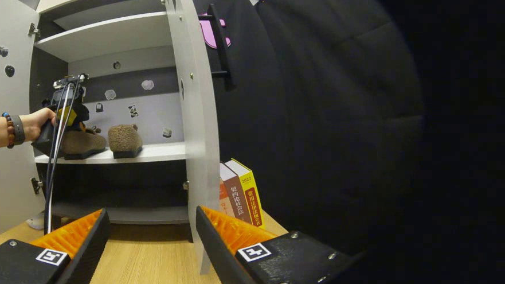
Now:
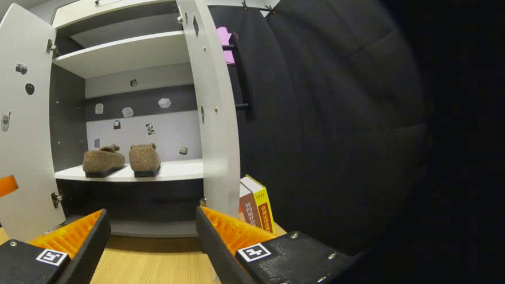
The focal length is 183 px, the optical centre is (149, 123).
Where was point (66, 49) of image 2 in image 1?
[49, 33]
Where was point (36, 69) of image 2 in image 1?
[18, 52]
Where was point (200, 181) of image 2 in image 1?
[183, 163]
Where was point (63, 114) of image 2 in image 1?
[44, 97]
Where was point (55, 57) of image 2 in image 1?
[37, 40]
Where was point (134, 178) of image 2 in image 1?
[113, 159]
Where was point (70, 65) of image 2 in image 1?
[52, 49]
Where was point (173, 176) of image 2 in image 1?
[154, 157]
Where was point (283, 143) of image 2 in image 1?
[270, 128]
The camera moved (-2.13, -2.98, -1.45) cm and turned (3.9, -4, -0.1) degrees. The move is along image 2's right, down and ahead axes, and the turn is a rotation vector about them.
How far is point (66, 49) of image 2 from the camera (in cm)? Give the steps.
Same point in image 1: (49, 33)
Lens distortion: too large to triangulate
Depth by eye ≈ 63.6 cm
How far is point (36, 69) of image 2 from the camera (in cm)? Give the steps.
Same point in image 1: (18, 52)
Lens distortion: too large to triangulate
Depth by eye ≈ 47.8 cm
